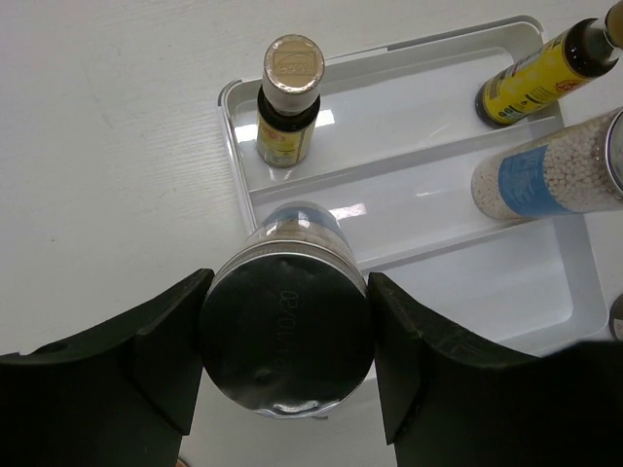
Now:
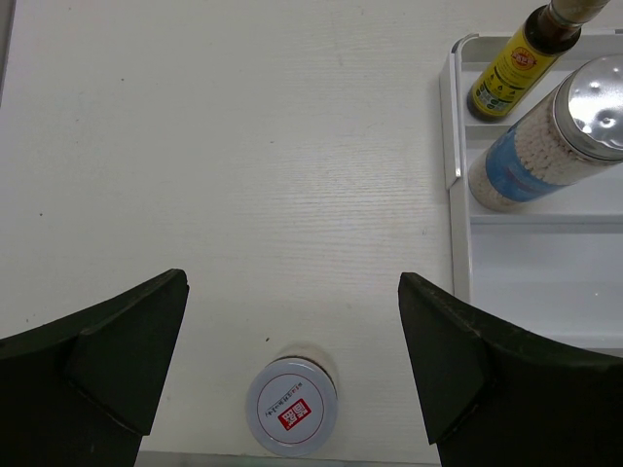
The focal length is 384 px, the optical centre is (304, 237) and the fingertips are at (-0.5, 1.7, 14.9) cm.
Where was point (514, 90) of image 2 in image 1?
[285, 152]
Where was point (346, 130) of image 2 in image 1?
[136, 206]
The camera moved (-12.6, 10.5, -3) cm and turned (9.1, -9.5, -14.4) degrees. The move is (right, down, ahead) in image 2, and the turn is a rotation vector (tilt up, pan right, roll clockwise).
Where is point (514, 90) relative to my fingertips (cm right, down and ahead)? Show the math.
In image 1: (285, 152)
Lens distortion: small
Corrected for the turn = (285, 152) rotated by (-9.1, 9.5, 14.4) degrees = (362, 219)
Shift in x = 362 - 514 = -152 px
Pixels from centre = 362 - 304 = 58 px
Depth = (focal length * move right - pixels from centre * move ahead) / shift = (384 * (-12.6) - 58 * (-3)) / (-152) = (-4838.4 - (-174)) / (-152) = -4664.4 / (-152) = 30.7 cm
Right of the camera ~ 17.1 cm
Down from the camera ~ -11.9 cm
From the fingertips = (right, down, depth) - fingertips = (17.1, -11.9, 30.7) - (-0.5, 1.7, 14.9) = (17.6, -13.6, 15.8) cm
Between the fingers? no
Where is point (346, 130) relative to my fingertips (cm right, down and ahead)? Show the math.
In image 1: (136, 206)
Lens distortion: small
Corrected for the turn = (136, 206) rotated by (-9.1, 9.5, 14.4) degrees = (212, 236)
Shift in x = 212 - 346 = -134 px
Pixels from centre = 212 - 304 = -92 px
Depth = (focal length * move right - pixels from centre * move ahead) / shift = (384 * (-12.6) - (-92) * (-3)) / (-134) = (-4838.4 - 276) / (-134) = -5114.4 / (-134) = 38.2 cm
Right of the camera = (x - centre x) * depth / focal length = (346 - 304) * 38.2 / 384 = 4.2 cm
Down from the camera = (y - centre y) * depth / focal length = (130 - 237) * 38.2 / 384 = -10.6 cm
From the fingertips = (right, down, depth) - fingertips = (4.2, -10.6, 38.2) - (-0.5, 1.7, 14.9) = (4.7, -12.3, 23.3) cm
Between the fingers? no
